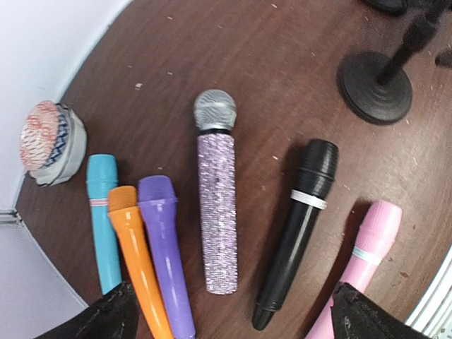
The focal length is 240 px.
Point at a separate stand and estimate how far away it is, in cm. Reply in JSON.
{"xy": [374, 84], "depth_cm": 25.8}
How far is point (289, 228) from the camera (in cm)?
24.6
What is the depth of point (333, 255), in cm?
26.3
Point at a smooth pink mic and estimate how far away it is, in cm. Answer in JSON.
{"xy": [378, 229], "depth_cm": 21.9}
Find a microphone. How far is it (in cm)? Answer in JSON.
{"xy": [215, 114], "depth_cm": 25.8}
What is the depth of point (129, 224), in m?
0.269
